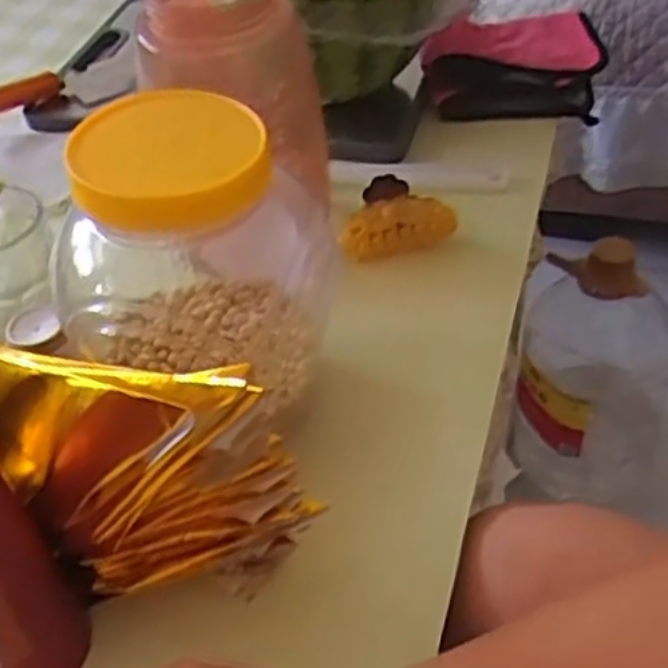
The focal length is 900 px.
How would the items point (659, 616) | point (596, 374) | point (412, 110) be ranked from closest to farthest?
point (659, 616)
point (412, 110)
point (596, 374)

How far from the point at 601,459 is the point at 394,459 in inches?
21.57

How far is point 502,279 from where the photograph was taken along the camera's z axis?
647 mm

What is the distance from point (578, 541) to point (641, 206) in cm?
97.9

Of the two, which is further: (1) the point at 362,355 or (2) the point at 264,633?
(1) the point at 362,355

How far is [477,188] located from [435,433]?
22.3 cm

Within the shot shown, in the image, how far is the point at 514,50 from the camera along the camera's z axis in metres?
0.830

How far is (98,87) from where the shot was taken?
829mm

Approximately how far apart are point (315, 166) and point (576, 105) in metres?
0.318

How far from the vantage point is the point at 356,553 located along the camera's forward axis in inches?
19.63

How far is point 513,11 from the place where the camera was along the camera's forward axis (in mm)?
1206

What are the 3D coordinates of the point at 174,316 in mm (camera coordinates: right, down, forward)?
(-94, -10, 536)

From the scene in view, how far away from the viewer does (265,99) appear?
21.41 inches

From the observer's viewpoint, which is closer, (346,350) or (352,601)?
(352,601)

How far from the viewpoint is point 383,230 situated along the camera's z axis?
0.634 meters

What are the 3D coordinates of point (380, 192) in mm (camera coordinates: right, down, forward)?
(34, -102, 645)

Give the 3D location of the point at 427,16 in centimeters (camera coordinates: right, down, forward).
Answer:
(7.3, -24.7, 69.5)

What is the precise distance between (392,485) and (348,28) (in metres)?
0.337

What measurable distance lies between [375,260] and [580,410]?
0.411m

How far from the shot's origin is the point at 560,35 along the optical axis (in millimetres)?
838

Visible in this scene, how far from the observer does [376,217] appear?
0.636m

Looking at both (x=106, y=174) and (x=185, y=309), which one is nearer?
(x=106, y=174)

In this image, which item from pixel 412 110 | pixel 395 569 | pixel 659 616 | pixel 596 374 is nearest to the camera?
pixel 659 616
